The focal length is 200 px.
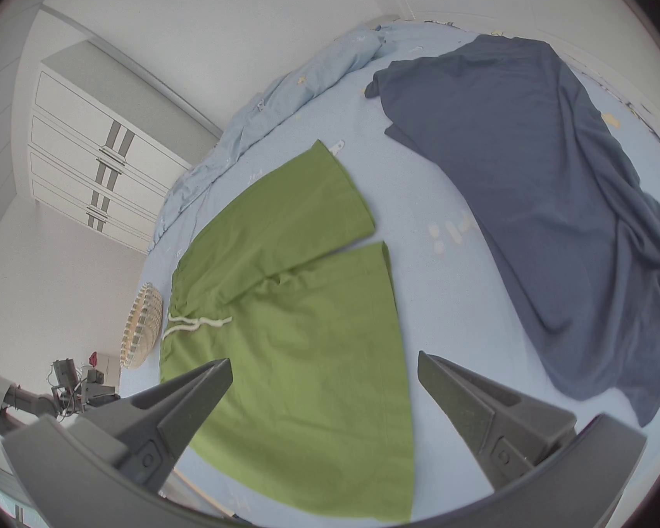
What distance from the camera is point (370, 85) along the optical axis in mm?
321

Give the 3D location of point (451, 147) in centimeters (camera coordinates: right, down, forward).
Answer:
(14.2, -13.3, 19.2)

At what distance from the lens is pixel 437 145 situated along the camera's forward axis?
20.4 cm

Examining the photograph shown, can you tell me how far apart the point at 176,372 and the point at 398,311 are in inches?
15.69

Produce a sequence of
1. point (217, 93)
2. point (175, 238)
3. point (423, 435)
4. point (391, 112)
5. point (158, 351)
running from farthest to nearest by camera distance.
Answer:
point (217, 93)
point (175, 238)
point (158, 351)
point (391, 112)
point (423, 435)

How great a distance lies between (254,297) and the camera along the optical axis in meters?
0.264

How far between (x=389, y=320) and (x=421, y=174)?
17.0 centimetres

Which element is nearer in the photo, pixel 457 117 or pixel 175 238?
pixel 457 117

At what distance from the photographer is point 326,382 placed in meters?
0.172

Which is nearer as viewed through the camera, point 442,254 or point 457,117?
point 442,254

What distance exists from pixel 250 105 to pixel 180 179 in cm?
78.9

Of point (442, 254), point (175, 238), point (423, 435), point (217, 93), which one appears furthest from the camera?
point (217, 93)

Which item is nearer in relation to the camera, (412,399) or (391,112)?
(412,399)

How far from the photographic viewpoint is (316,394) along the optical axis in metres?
0.172

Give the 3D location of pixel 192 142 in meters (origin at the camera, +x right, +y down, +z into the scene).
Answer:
(-1.008, -0.902, 1.141)

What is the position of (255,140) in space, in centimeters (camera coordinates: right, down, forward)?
(-24.0, -40.5, 56.3)

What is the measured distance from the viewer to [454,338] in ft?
0.465

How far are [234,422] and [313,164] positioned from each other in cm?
40.9

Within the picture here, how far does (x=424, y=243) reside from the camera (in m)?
0.184

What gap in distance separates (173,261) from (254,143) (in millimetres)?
501

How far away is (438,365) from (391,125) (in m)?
0.330

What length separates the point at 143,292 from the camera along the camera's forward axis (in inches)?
20.48

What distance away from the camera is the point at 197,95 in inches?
41.11
